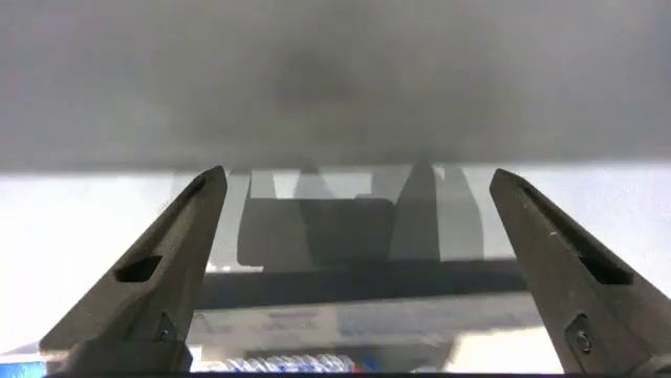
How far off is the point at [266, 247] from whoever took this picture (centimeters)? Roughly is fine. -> 17
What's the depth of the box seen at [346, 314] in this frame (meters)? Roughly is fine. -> 0.17
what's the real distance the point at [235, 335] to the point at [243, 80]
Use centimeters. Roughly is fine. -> 13
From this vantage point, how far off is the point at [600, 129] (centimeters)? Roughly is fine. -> 19
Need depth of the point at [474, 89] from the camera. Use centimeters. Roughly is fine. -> 20
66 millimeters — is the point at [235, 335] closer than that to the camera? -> no
